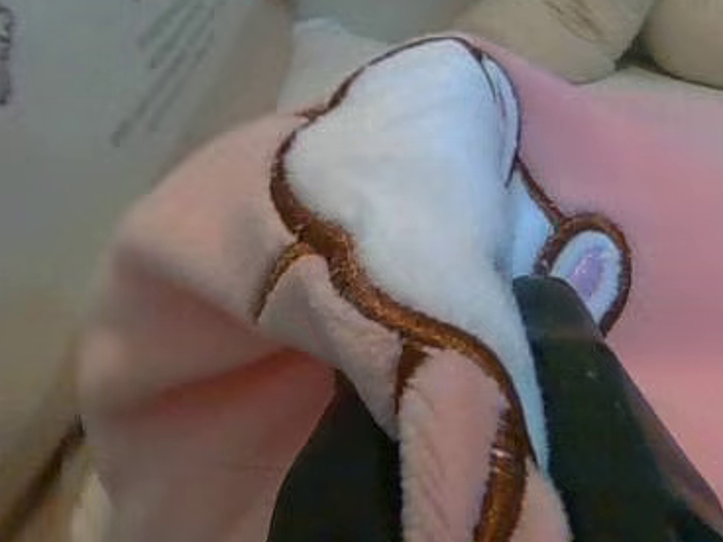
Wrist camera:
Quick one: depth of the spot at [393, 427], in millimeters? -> I'd say 62 millimeters.
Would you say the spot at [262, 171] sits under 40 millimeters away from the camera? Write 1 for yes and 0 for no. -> 0
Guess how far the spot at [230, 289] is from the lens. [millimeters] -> The depth is 81 millimeters.
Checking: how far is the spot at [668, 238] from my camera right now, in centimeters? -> 12.3 centimeters.
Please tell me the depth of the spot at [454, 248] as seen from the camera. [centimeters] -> It's roughly 7.1 centimeters from the lens.
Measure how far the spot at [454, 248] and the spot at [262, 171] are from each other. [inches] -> Just about 1.0 inches.
